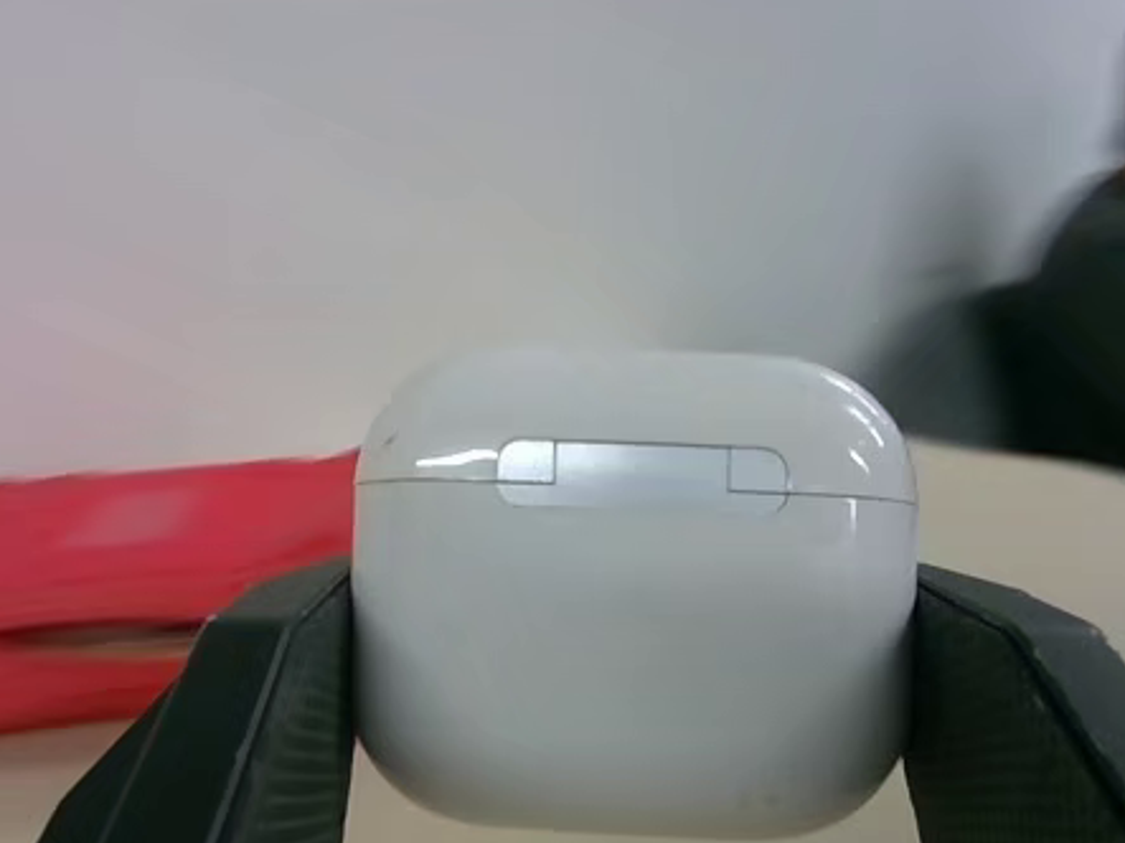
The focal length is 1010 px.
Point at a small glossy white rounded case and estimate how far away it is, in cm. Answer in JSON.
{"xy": [636, 570], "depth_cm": 8.7}
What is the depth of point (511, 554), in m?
0.088
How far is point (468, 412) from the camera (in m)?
0.091
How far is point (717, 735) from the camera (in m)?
0.087
